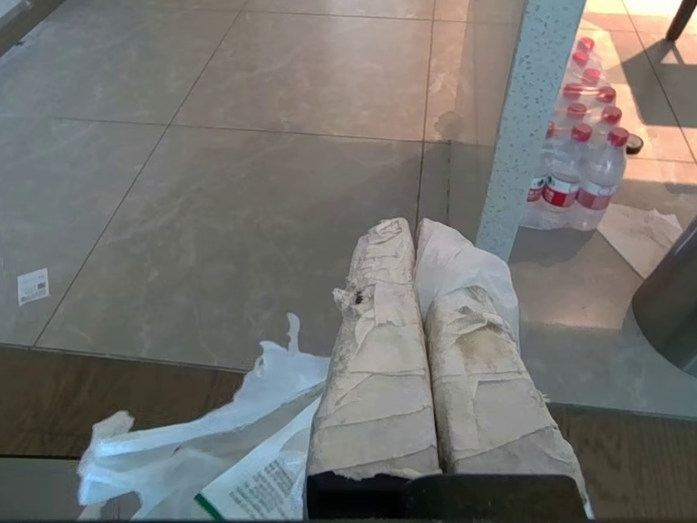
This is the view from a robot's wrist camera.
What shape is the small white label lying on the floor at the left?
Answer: Roughly rectangular
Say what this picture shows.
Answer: It shows a tiled indoor floor seen past two tape-wrapped gripper fingers, with a white plastic bag and some red-capped bottles nearby.
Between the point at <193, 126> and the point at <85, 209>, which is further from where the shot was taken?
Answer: point at <193, 126>
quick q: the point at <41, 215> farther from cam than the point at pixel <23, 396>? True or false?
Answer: True.
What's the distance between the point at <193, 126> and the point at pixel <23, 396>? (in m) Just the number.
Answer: 0.718
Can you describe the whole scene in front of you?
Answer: I'm looking down at a floor of large grey tiles, with a brown wood-look strip running across the lower part of the view. My two gripper fingers, wrapped in worn off-white tape, are in front of a crumpled white plastic bag. On the right, beyond a pale speckled edge, a group of clear bottles with red caps stands in warmer light.
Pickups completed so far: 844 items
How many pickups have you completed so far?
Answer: I have completed 844 pickups so far.
